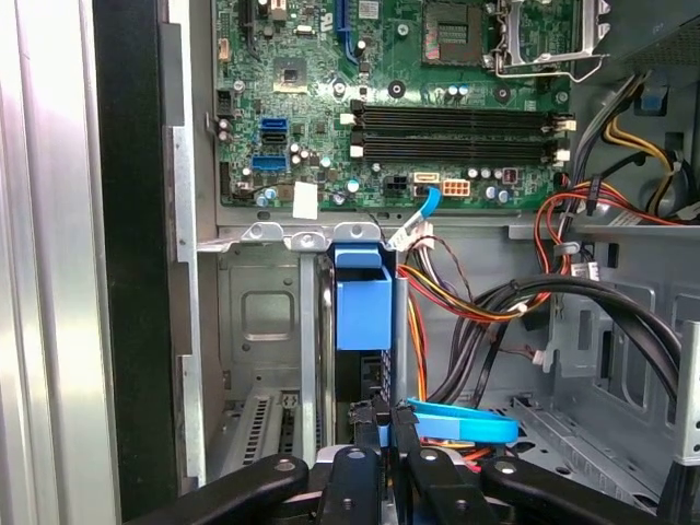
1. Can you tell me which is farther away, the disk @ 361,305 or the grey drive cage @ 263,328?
The grey drive cage is further away.
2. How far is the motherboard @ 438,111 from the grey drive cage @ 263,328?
About 0.203 metres.
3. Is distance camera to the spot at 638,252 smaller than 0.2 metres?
No.
